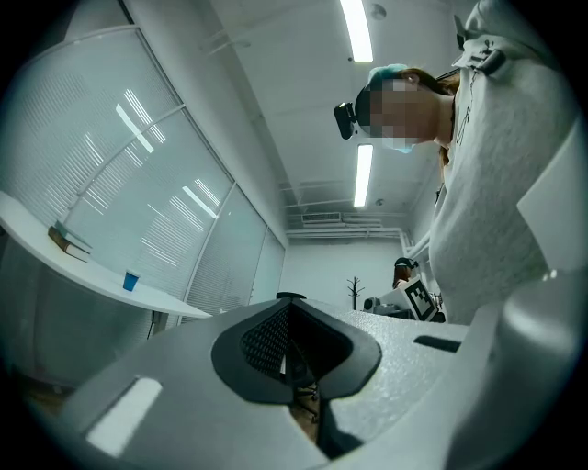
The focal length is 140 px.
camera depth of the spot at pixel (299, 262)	3.56 meters
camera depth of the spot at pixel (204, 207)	1.32 meters
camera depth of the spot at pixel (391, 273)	2.76 meters
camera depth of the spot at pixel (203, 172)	1.29 meters
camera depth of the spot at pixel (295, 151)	2.44 meters
